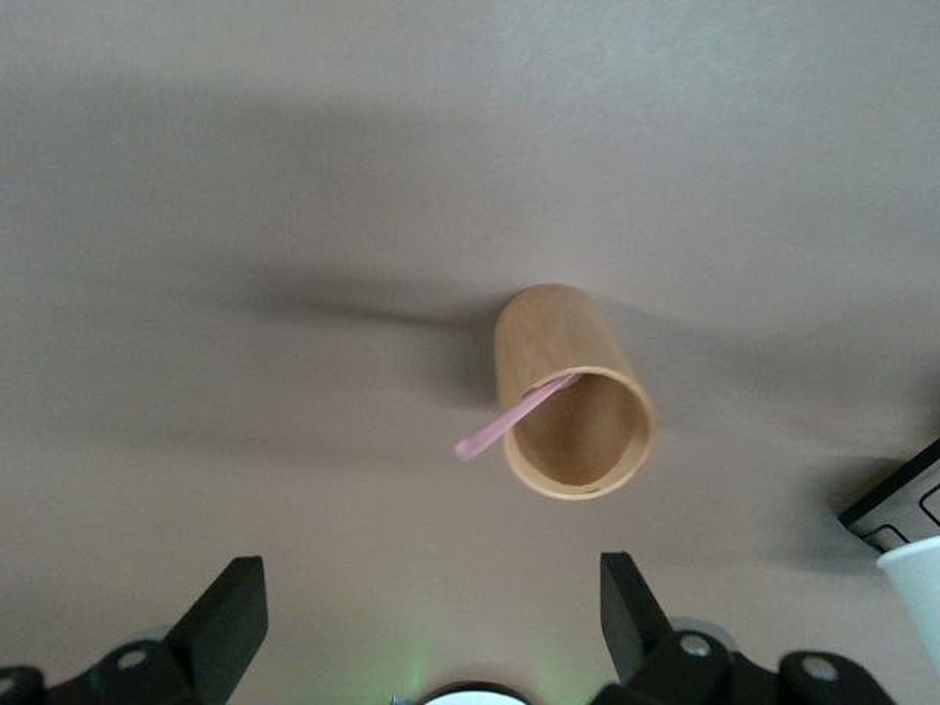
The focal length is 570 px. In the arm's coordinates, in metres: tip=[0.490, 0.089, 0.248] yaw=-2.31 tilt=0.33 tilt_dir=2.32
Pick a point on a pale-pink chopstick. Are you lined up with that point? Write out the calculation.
Pale-pink chopstick: pixel (475, 444)
Going straight down, the gripper lands at: (462, 285)
Error right in the picture: about 0.011 m
Error up in the picture: about -0.001 m
Picture right, in the arm's axes = (cos(yaw), sin(yaw)) = (cos(-2.31), sin(-2.31)) = (-0.674, -0.739)
Picture up, in the arm's axes = (-sin(yaw), cos(yaw)) = (0.739, -0.674)
Move = error right * picture right + error up * picture up = 0.011 * (-0.674, -0.739) + (-0.001) * (0.739, -0.674) = (-0.008, -0.007) m
Goal = tip + move = (0.490, 0.089) + (-0.008, -0.007) = (0.482, 0.082) m
Length of the move = sqrt((-0.008)^2 + (-0.007)^2) = 0.011 m
Lined up (within 0.02 m)? 0.011 < 0.02, so yes
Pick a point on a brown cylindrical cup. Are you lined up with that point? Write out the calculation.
Brown cylindrical cup: pixel (582, 444)
Going straight down, the gripper lands at: (462, 285)
Error right in the picture: about 0.071 m
Error up in the picture: about -0.064 m
Picture right, in the arm's axes = (cos(yaw), sin(yaw)) = (cos(-2.31), sin(-2.31)) = (-0.674, -0.739)
Picture up, in the arm's axes = (-sin(yaw), cos(yaw)) = (0.739, -0.674)
Move = error right * picture right + error up * picture up = 0.071 * (-0.674, -0.739) + (-0.064) * (0.739, -0.674) = (-0.095, -0.009) m
Goal = tip + move = (0.490, 0.089) + (-0.095, -0.009) = (0.395, 0.080) m
Length of the move = sqrt((-0.095)^2 + (-0.009)^2) = 0.095 m
Lined up (within 0.02 m)? 0.095 >= 0.02, so no
